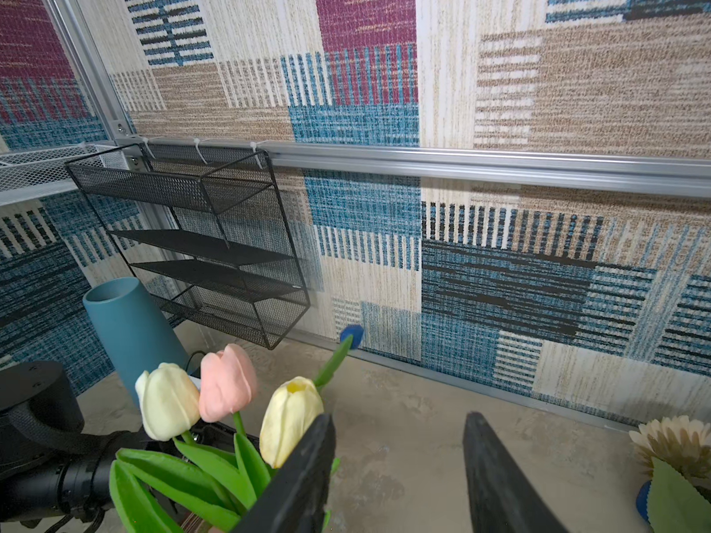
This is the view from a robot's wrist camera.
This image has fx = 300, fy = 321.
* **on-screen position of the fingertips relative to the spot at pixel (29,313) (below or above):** below
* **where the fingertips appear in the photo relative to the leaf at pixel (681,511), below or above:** above
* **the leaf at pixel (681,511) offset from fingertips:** right: 30.4cm / down: 28.0cm / forward: 11.0cm
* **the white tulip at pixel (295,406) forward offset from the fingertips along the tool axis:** 5.1cm
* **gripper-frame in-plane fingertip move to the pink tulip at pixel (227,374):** left: 11.1cm / down: 6.4cm
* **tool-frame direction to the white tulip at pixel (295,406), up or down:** down
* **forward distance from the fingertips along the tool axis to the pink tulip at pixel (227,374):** 8.6cm
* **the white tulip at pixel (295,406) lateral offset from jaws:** left: 5.4cm
